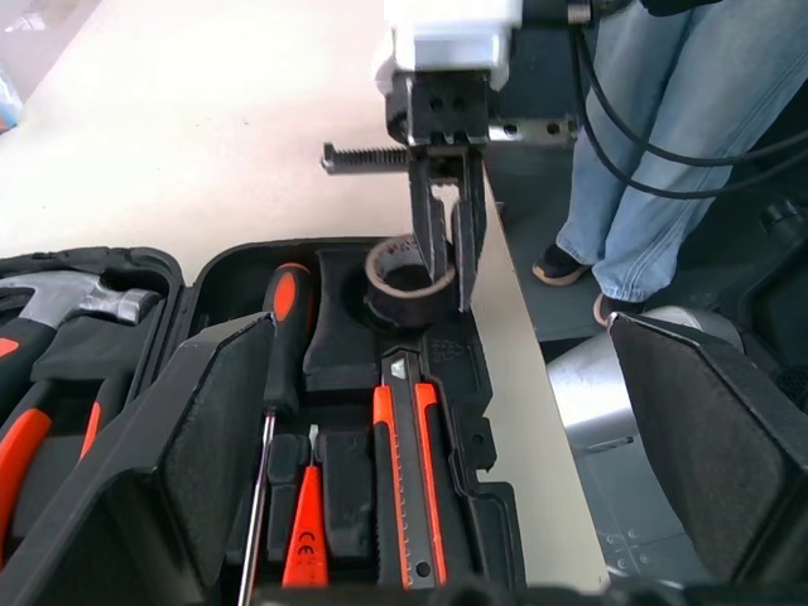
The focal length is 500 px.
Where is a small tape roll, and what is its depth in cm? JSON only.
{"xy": [405, 299], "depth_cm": 24.2}
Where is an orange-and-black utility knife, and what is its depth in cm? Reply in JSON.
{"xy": [419, 516], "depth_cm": 18.5}
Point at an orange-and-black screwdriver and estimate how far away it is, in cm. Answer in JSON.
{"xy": [291, 293], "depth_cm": 25.7}
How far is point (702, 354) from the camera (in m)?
0.074
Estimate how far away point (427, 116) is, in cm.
20.9
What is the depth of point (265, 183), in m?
0.358
